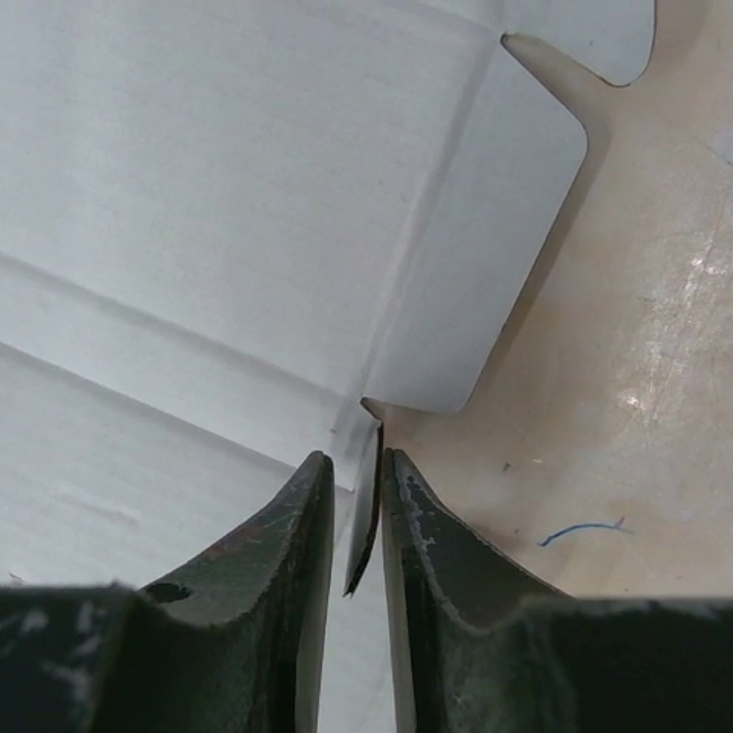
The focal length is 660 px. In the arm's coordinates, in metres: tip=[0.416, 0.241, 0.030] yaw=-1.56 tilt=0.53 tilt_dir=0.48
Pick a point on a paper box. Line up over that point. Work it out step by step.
Paper box: pixel (237, 190)
Spot straight below the gripper: (363, 449)
Offset right in the picture: about -0.026 m
Offset up in the picture: about 0.057 m
Picture right, in the arm's axes = (cos(yaw), sin(yaw)) = (cos(-1.56), sin(-1.56)) = (0.011, -1.000)
Picture up, in the arm's axes = (-sin(yaw), cos(yaw)) = (1.000, 0.011)
Move = offset right * picture right + offset up * picture up = -0.026 * (0.011, -1.000) + 0.057 * (1.000, 0.011) = (0.057, 0.027) m
New position = tip + move = (0.416, 0.241) + (0.057, 0.027) = (0.473, 0.268) m
Distance to move = sqrt(0.057^2 + 0.027^2) = 0.063 m
Lined up before moving (within 0.02 m)? 0.063 >= 0.02, so no
